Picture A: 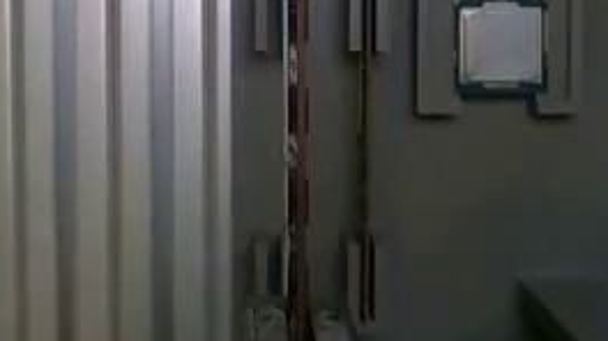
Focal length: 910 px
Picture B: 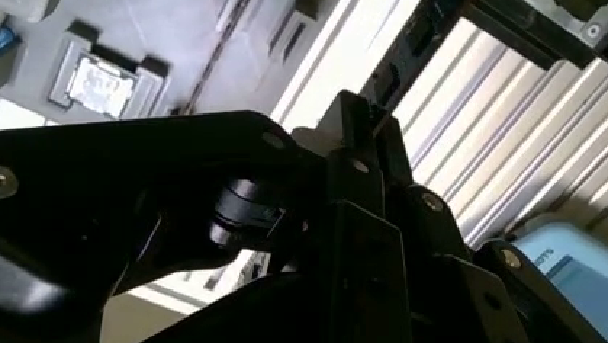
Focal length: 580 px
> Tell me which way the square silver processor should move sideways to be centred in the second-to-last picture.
left
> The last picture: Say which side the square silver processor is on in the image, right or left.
left
